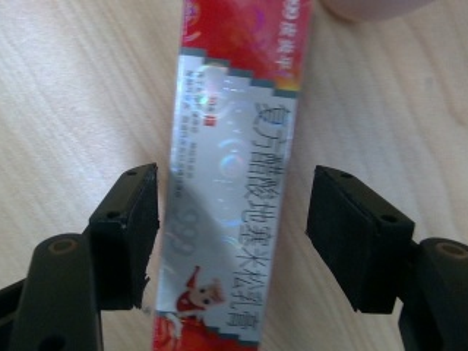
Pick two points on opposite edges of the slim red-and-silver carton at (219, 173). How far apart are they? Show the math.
True size: about 3.8 cm
Edges: (170, 168), (284, 181)
Size in the image = sqrt((284 - 170)^2 + (181 - 168)^2) = 115 px
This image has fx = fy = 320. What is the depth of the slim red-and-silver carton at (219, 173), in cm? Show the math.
Depth = focal length * true size / size in the image = 320 * 3.8 / 115 = 10.6 cm
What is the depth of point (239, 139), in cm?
10.5
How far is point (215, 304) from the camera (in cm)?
11.4
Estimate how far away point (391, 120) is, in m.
0.129
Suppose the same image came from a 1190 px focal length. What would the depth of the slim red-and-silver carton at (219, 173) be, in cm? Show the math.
Depth = focal length * true size / size in the image = 1190 * 3.8 / 115 = 39.3 cm
